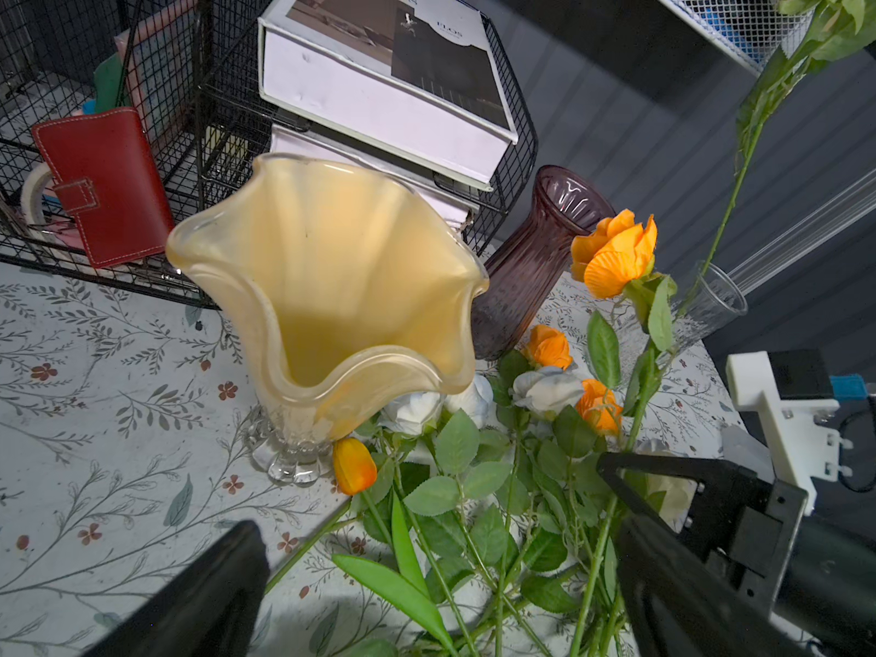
Left or right: where is the orange bud located at x=352, y=459 relative to the jaws? left
how to center the jaws on the yellow vase located at x=345, y=281? left or right, up or down, how much 6.3 cm to the left, 0.1 cm up
How deep is the orange bud located at x=352, y=459 relative to the fingertips, in the gripper's pointing direction? ~17.0 cm
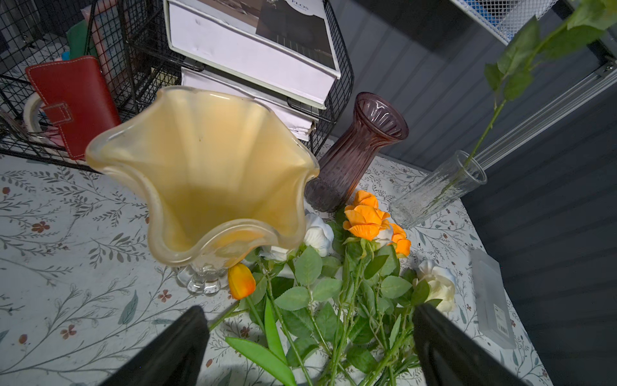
Left or right: where is the dark purple vase located at x=378, y=129 relative to the jaws? right
how to center the jaws on the yellow vase located at x=206, y=154? left or right, up or down, how much 9.9 cm to the left, 2.4 cm up
How deep is the red stitched leather wallet relative to the fingertips, in the gripper's pointing direction? ~22.3 cm
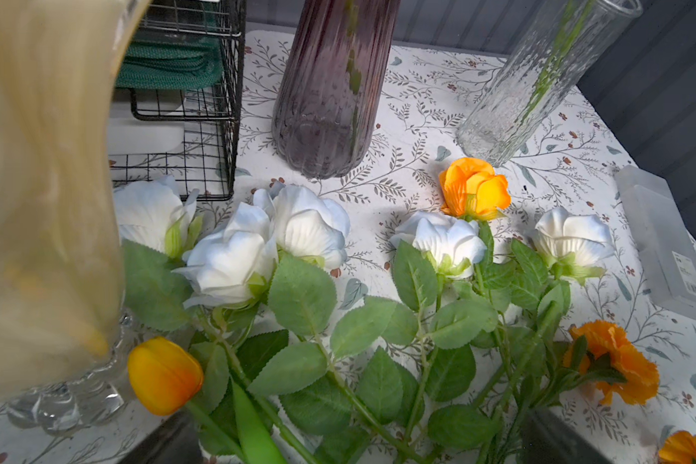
Left or right: where is the orange bud located at x=164, y=368 relative to the jaws? left
how to center the jaws on the yellow vase? left or right, up or down, how much 5.6 cm to the left, 9.3 cm up
How deep is the orange bud located at x=164, y=368 relative to the fingertips, in the gripper's pointing direction? ~8.3 cm
